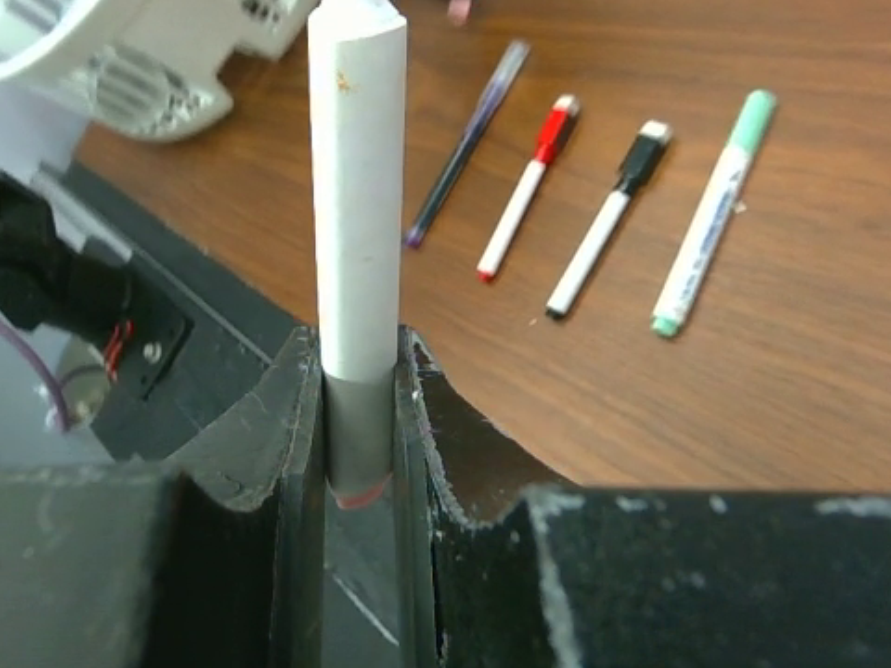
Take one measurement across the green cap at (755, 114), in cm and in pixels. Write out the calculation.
Physical size ~ 3.0 cm
Endpoints: (742, 147), (766, 90)
Apparent size = sqrt((766 - 742)**2 + (147 - 90)**2) = 62 px
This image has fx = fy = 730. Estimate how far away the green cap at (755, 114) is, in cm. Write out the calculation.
Distance from the camera = focal length * physical size / apparent size = 730 * 3.0 / 62 = 35.3 cm
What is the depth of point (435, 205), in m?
0.44
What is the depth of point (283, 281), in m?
0.51
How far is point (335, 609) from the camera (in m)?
0.38
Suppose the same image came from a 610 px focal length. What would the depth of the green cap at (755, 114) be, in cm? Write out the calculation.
Distance from the camera = focal length * physical size / apparent size = 610 * 3.0 / 62 = 29.5 cm
